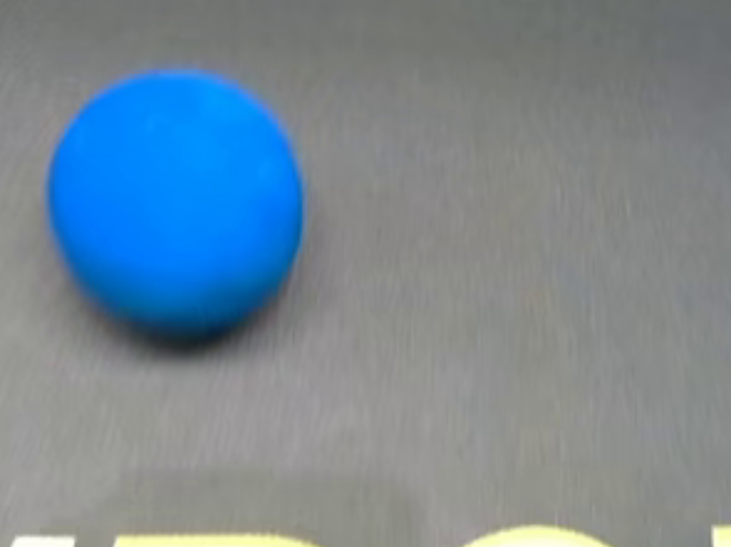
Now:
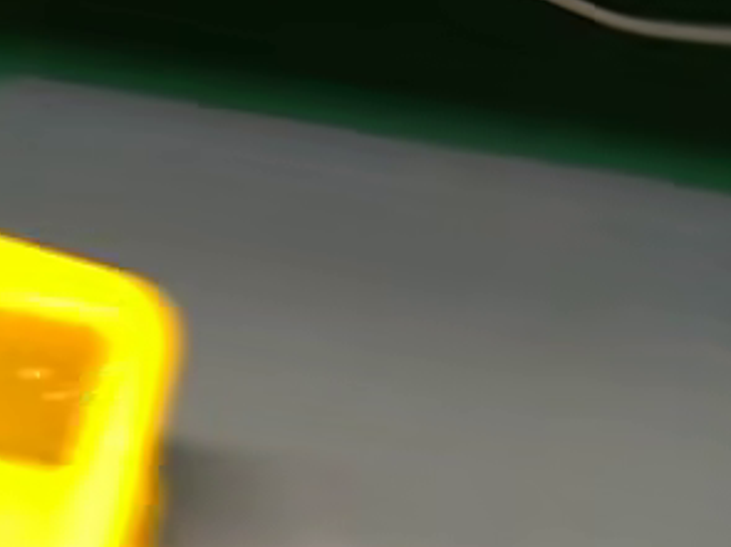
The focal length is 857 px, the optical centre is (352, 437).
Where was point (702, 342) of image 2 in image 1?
out of view
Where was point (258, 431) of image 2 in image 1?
out of view
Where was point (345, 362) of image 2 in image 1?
out of view
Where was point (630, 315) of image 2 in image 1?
out of view
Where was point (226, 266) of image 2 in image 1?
out of view
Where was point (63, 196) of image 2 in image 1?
out of view
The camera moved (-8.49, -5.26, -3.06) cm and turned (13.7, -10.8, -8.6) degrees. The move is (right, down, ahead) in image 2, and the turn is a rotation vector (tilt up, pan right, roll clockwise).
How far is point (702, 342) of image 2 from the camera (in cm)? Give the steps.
Same point in image 1: out of view, so can't triangulate
Depth ≈ 19.0 cm
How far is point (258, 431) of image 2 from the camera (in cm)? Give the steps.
Same point in image 1: out of view, so can't triangulate
Depth ≈ 17.9 cm
